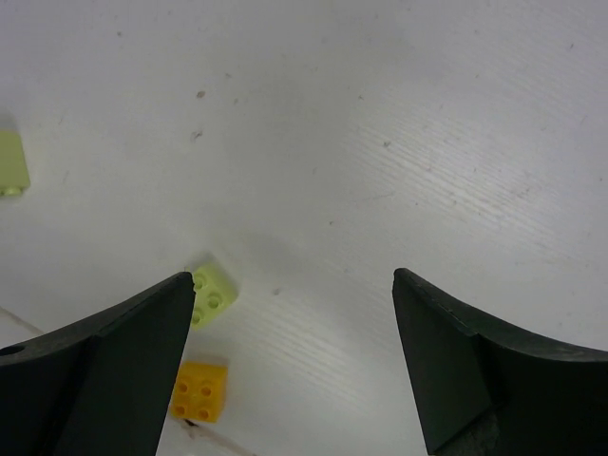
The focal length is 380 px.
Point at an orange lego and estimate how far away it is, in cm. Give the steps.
Pixel: (199, 389)
Edges: (195, 419), (202, 364)
Apparent size = √((202 − 195)² + (419 − 364)²) = 55 px
True size ≈ 3.5 cm
Distance from the camera = focal length × true size / apparent size = 380 × 3.5 / 55 = 24.2 cm
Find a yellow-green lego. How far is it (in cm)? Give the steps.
Pixel: (13, 170)
Edges: (15, 132), (15, 195)
Apparent size = 195 − 132 = 63 px
True size ≈ 4.4 cm
Distance from the camera = focal length × true size / apparent size = 380 × 4.4 / 63 = 26.5 cm
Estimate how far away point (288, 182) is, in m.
0.252
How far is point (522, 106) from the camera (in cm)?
23.8
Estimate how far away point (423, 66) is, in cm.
24.1
